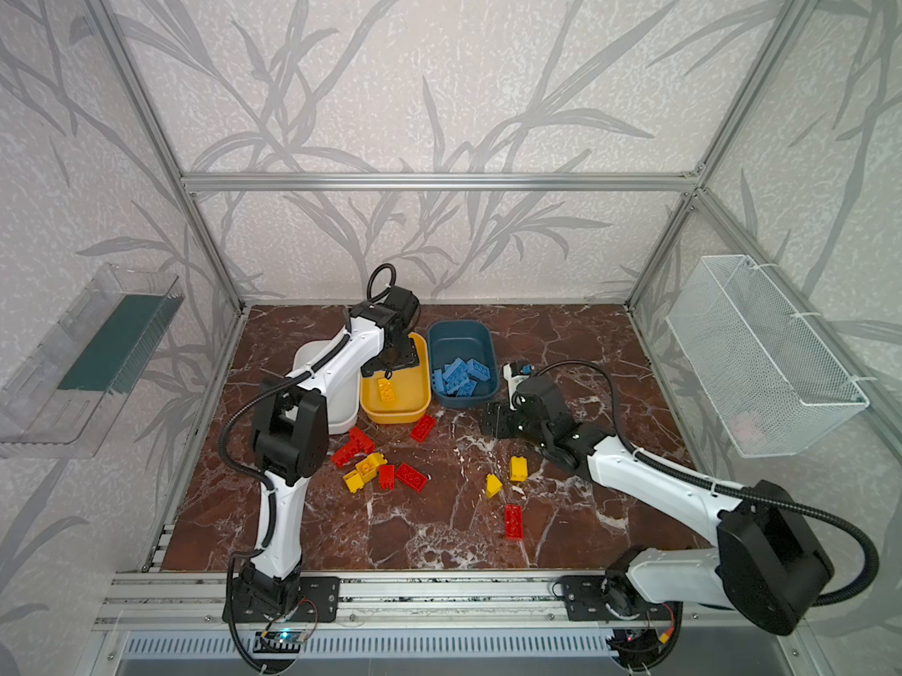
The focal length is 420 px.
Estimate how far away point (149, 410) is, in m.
0.888
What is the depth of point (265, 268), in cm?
117.6
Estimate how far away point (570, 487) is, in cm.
88.5
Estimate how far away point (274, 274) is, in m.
1.193
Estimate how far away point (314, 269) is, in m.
1.178
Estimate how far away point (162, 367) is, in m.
0.933
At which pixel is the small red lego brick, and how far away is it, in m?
(387, 475), 0.876 m
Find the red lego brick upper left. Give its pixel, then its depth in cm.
(359, 443), 91.9 cm
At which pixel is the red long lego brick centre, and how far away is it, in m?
(406, 473), 0.889 m
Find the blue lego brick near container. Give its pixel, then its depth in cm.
(473, 367), 101.6 cm
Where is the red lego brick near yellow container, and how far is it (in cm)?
(427, 423), 96.1 cm
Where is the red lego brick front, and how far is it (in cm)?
(511, 511), 83.6 cm
